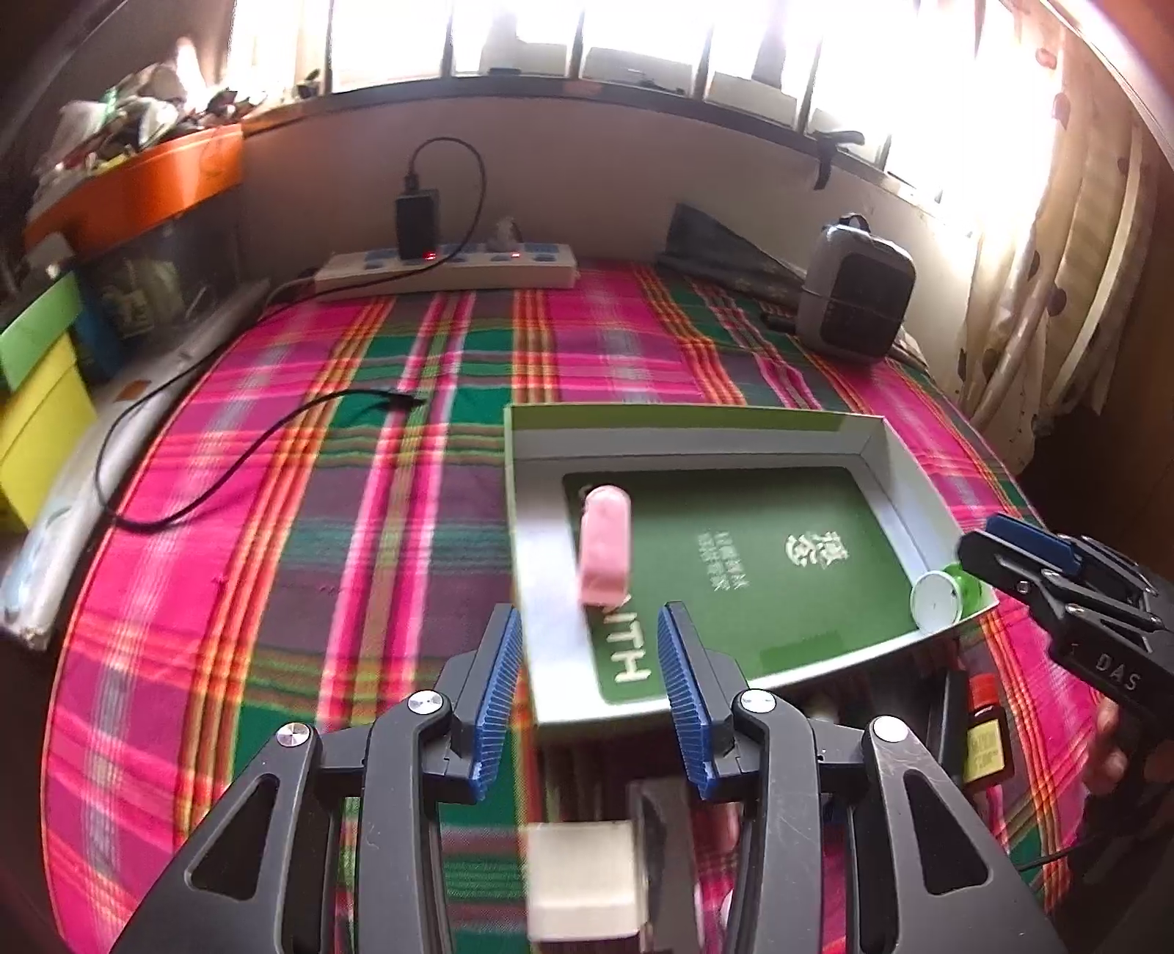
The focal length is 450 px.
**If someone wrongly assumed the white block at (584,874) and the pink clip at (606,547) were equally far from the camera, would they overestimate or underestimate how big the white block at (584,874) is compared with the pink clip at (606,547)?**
overestimate

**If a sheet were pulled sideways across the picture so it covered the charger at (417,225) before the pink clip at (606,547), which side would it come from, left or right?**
left

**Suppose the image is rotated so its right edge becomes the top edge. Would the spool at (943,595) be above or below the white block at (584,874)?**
above

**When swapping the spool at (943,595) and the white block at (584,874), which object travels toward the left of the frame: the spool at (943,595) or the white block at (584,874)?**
the spool

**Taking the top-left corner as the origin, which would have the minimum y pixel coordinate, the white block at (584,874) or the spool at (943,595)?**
the spool

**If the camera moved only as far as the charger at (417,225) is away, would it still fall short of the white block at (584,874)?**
no

